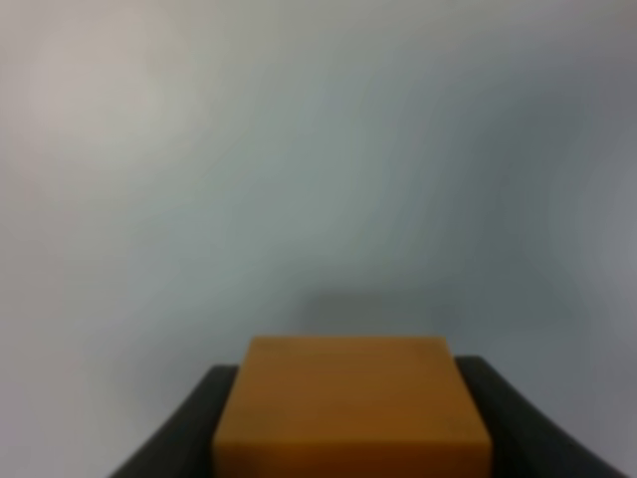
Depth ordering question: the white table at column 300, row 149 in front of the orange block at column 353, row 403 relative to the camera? No.
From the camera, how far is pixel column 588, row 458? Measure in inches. Around 3.8 in.
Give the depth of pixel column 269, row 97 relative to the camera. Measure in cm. Around 15.1 cm.
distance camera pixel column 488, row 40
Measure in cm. Around 15.1 cm.
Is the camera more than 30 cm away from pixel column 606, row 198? No.
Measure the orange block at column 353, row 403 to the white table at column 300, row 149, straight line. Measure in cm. Around 7.0 cm.
